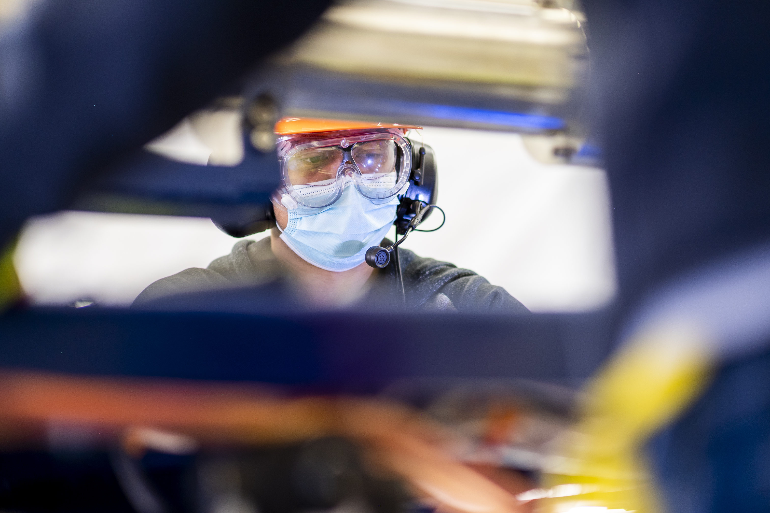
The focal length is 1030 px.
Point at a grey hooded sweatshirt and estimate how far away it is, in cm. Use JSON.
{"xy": [386, 289], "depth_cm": 116.8}
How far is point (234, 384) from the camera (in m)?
0.777
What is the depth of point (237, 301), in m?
0.795
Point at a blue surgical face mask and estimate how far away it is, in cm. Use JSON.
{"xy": [338, 229], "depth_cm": 117.5}
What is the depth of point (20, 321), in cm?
77.3
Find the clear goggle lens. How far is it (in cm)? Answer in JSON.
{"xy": [342, 172], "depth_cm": 118.6}
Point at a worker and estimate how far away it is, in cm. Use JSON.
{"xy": [340, 228], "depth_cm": 117.6}
